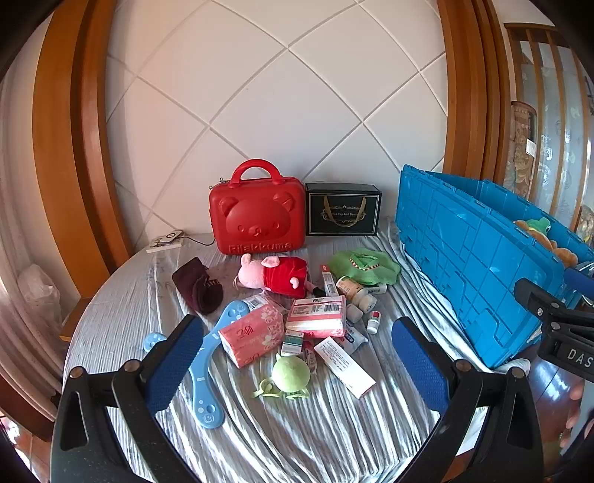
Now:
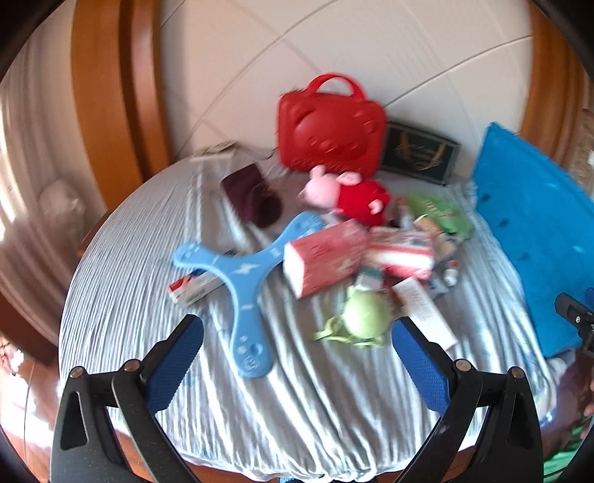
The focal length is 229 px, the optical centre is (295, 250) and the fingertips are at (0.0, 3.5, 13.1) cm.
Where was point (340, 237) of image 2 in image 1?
[259, 319]
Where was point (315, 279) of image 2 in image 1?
[246, 353]
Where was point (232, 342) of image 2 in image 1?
[194, 405]
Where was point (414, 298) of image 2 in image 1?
[332, 354]
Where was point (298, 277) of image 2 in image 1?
[232, 354]
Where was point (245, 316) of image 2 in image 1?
[200, 386]
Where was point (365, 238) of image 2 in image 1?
[281, 315]
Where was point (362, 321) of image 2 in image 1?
[284, 381]
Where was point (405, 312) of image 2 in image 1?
[327, 365]
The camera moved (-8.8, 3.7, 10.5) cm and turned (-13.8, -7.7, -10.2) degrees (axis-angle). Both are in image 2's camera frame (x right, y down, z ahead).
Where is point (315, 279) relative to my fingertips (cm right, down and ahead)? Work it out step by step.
In image 1: (246, 353)
Lens distortion: too large to triangulate
Depth by eye ≈ 31.9 cm
Right of the camera = (x − centre x) × depth ÷ focal length = (315 − 295) × 31.9 ÷ 229 = 2.8 cm
Down from the camera = (y − centre y) × depth ÷ focal length = (279 − 250) × 31.9 ÷ 229 = 4.0 cm
Offset = (right, down, depth) − fingertips = (2.8, 4.0, 31.9) − (0.0, 3.5, 13.1) = (2.8, 0.5, 18.8) cm
Between the fingers? no
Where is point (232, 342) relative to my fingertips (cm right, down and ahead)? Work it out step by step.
In image 1: (194, 405)
Lens distortion: too large to triangulate
Depth by eye ≈ 27.2 cm
Right of the camera ≈ -8.2 cm
Down from the camera ≈ 12.0 cm
Offset = (right, down, depth) − fingertips = (-8.2, 12.0, 27.2) − (0.0, 3.5, 13.1) = (-8.2, 8.5, 14.1) cm
Between the fingers? no
